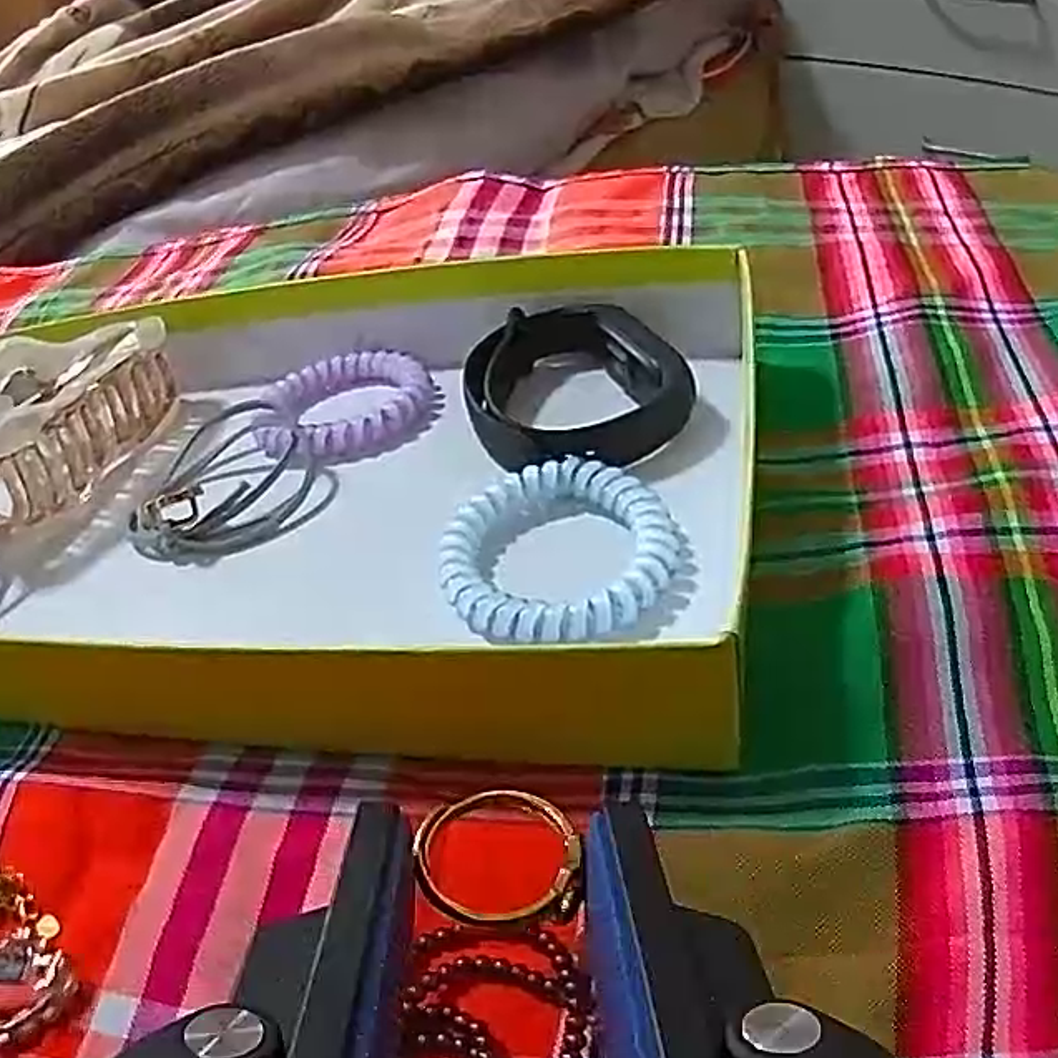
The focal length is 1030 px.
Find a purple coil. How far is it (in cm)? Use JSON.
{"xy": [399, 376], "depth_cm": 29.9}
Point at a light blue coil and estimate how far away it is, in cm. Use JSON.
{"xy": [565, 480], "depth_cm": 24.1}
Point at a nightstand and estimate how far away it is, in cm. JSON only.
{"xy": [954, 15], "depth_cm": 68.2}
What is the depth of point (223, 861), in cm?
18.7
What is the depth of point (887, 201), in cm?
34.3
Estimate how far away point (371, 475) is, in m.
0.269
